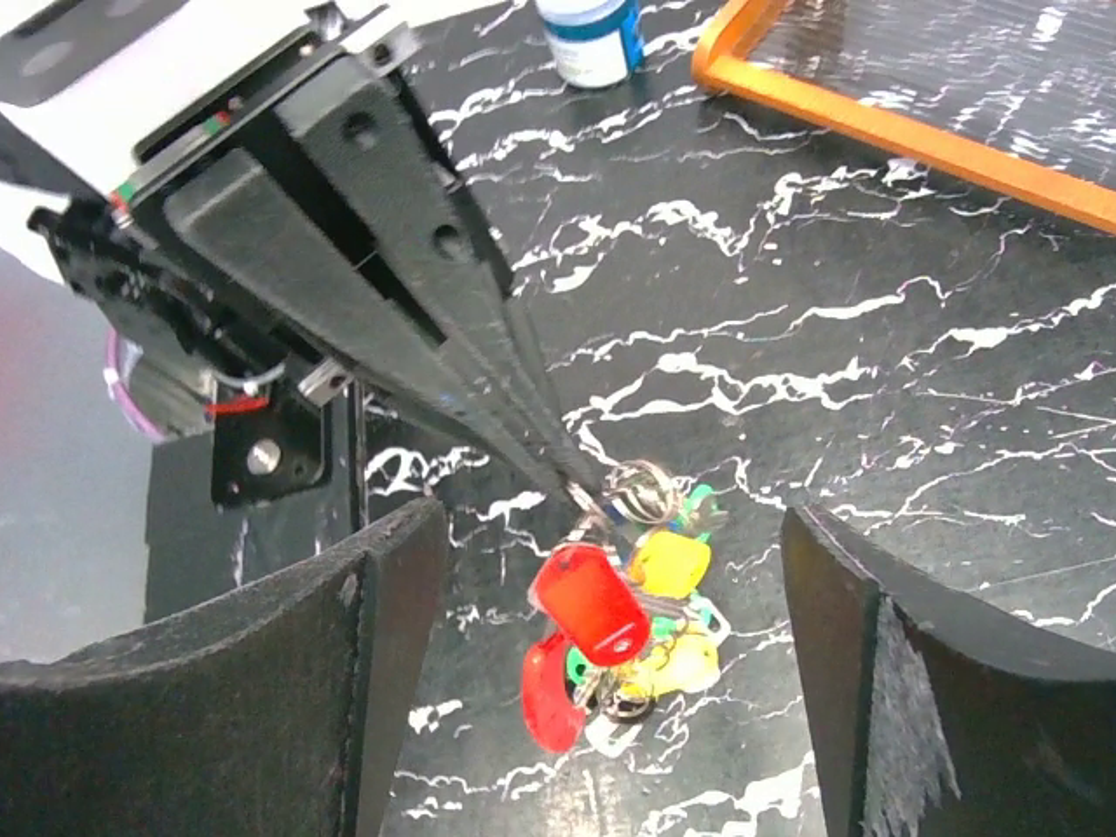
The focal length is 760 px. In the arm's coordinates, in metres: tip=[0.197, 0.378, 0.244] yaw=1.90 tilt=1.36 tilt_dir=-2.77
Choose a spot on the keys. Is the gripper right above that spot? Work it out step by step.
Keys: pixel (635, 612)
Spot straight below the gripper: (707, 688)
Gap right in the image ≈ -0.006 m
Gap up in the image ≈ -0.003 m
Image right, in the arm's axes = (cos(yaw), sin(yaw)) = (cos(1.90), sin(1.90)) = (-0.323, 0.946)
Image up, in the arm's axes = (-sin(yaw), cos(yaw)) = (-0.946, -0.323)
Move = gap right * image right + gap up * image up = -0.006 * (-0.323, 0.946) + (-0.003) * (-0.946, -0.323) = (0.005, -0.005) m
New position = tip + move = (0.197, 0.378) + (0.005, -0.005) = (0.202, 0.373) m
Length of the move = sqrt(0.005^2 + (-0.005)^2) = 0.007 m
Lined up (within 0.02 m)? 0.007 < 0.02, so yes
